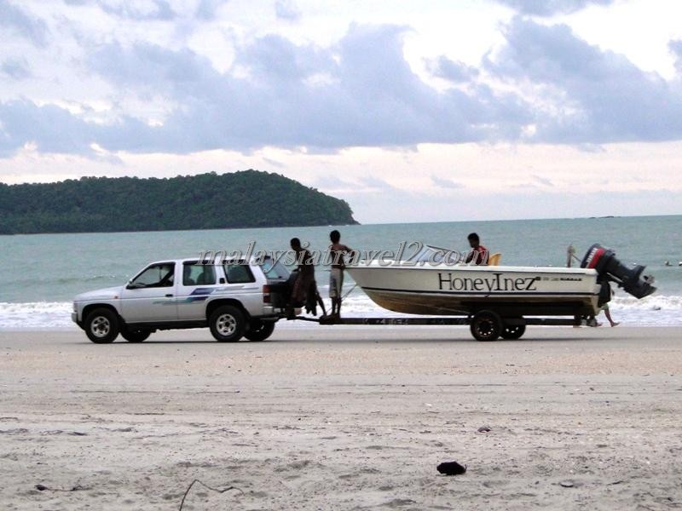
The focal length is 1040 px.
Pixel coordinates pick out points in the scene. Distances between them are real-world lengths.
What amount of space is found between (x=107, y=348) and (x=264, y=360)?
4.24 metres

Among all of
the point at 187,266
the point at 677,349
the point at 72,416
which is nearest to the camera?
the point at 72,416

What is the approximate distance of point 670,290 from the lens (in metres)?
38.0

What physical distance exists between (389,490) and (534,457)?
1.19m

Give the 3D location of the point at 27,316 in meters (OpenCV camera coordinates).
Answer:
(-8.91, 1.73, 29.48)

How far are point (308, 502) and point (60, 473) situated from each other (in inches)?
68.1

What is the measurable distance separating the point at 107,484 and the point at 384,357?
8768 mm

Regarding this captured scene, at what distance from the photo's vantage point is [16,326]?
25969mm

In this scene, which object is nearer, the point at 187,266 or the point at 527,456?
the point at 527,456

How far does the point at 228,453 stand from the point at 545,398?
13.3 ft

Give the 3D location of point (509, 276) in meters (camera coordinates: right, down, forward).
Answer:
(2.82, 0.35, 17.34)

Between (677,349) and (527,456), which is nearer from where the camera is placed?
(527,456)

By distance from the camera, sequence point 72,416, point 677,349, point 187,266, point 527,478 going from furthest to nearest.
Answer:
point 187,266 > point 677,349 > point 72,416 > point 527,478

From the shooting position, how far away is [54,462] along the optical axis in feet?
23.4

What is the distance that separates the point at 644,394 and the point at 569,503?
4.51 metres

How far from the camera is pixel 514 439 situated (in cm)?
780

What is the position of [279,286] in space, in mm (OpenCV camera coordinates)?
(-1089, 548, 18281)

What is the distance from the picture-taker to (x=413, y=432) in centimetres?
821

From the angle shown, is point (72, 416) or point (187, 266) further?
point (187, 266)

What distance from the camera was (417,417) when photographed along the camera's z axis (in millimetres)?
9117

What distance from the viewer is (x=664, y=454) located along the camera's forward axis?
7.11 m

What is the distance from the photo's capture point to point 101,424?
868 cm

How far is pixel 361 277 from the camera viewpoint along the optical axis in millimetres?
18203
